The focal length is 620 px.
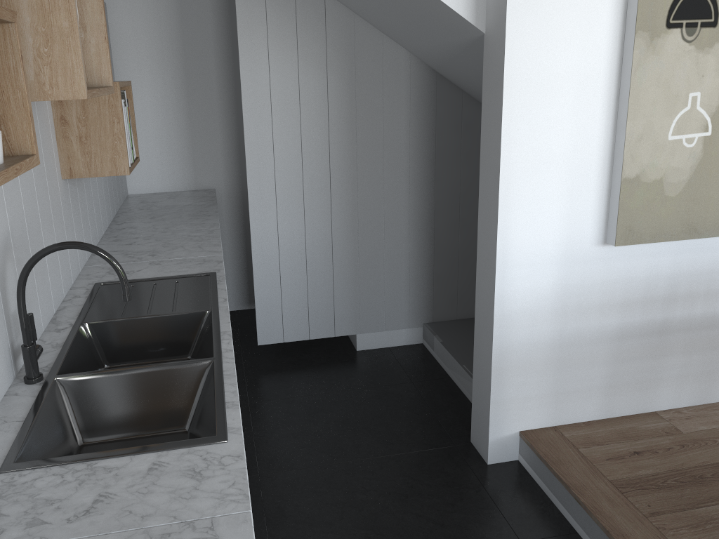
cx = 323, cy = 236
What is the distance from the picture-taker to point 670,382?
270 centimetres

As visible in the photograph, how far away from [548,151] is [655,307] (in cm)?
87

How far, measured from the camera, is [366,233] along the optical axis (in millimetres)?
3553

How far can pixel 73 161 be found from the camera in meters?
2.30

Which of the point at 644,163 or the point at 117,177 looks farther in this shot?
the point at 117,177

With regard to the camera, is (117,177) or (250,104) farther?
(117,177)

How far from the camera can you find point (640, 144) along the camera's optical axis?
2320 mm

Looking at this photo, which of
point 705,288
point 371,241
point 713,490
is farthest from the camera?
point 371,241

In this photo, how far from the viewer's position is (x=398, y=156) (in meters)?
3.47

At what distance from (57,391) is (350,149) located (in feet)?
7.17

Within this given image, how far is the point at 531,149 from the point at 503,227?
0.31 metres

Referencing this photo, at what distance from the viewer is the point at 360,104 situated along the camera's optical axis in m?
3.36

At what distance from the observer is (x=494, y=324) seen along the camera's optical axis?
8.08ft

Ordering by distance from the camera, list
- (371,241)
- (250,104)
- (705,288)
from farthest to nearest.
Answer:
(371,241) > (250,104) > (705,288)

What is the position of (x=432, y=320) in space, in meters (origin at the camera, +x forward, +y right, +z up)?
(3.77, 0.66, -0.51)

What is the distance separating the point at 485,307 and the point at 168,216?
5.92 ft

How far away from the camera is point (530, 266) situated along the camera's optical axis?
2.43 metres

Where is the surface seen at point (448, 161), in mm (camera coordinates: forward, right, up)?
(3537, 709, 429)

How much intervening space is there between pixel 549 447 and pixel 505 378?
1.05 feet

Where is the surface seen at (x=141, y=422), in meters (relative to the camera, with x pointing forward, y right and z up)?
(1.63, -0.48, -0.49)

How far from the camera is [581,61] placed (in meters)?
2.26

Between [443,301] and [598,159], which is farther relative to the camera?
[443,301]

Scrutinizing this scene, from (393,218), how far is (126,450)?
8.12 feet
